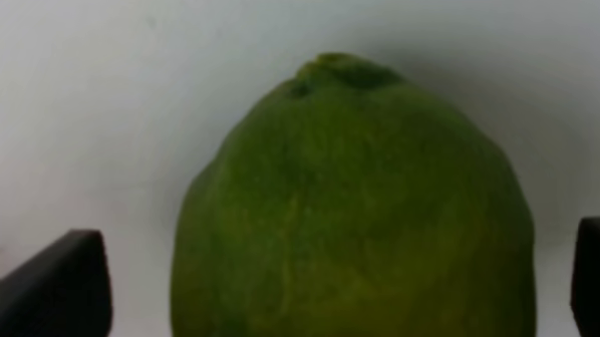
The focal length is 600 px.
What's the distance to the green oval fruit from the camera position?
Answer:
8.3 cm
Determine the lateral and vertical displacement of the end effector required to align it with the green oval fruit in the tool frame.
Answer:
0.0 cm right, then 2.8 cm up
